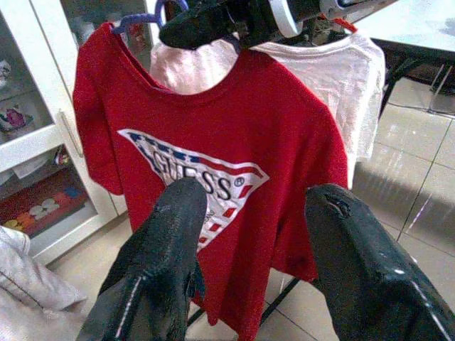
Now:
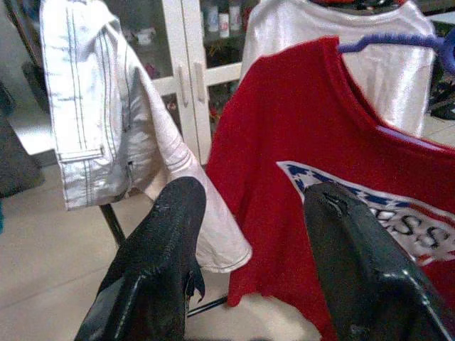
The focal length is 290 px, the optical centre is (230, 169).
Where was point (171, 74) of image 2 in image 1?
[51, 121]
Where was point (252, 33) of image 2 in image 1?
[165, 77]
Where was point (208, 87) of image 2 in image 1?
hidden
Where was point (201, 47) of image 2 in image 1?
hidden
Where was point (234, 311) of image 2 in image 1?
out of view
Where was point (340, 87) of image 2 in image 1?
moved
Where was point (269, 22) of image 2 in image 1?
[185, 63]
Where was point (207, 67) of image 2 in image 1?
hidden
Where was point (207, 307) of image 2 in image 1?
out of view
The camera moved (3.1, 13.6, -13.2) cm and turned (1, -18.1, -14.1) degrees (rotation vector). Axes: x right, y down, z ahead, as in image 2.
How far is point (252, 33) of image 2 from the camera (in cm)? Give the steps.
Match in image 1: (165, 77)
Lens distortion: small
With the camera's turn undone = (165, 77) rotated by (-1, 18.1, 14.1) degrees = (280, 82)
Parallax in y = 82 - 33 = 49 px
Pixels from centre = 82 - 169 = -87 px
Depth = (focal length * move down - pixels from centre * move ahead) / parallax = (290 * 13.6 - (-87) * (-13.2)) / 49 = (3944 - 1148.4) / 49 = 2795.6 / 49 = 57.1 cm
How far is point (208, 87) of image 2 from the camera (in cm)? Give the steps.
Match in image 1: hidden, so can't triangulate
Depth ≈ 111.1 cm
